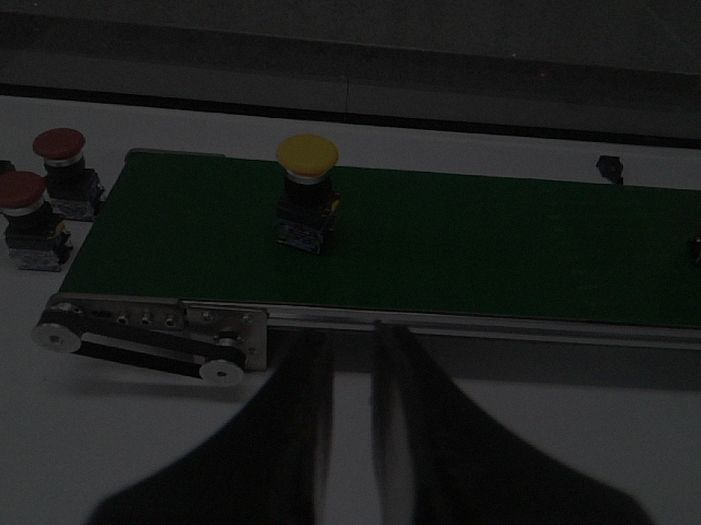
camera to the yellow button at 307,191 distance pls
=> About 33.9 centimetres
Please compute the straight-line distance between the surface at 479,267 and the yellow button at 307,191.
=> About 13.1 centimetres
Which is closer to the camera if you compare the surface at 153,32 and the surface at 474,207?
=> The surface at 474,207
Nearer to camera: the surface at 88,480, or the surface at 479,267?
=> The surface at 88,480
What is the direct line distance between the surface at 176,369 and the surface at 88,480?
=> About 7.8 centimetres
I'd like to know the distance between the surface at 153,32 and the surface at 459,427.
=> About 57.2 centimetres
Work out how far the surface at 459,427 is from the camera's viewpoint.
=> About 7.6 centimetres
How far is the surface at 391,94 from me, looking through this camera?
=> About 60.0 centimetres
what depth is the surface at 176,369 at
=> About 34.3 centimetres
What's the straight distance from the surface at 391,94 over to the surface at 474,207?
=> About 23.2 centimetres
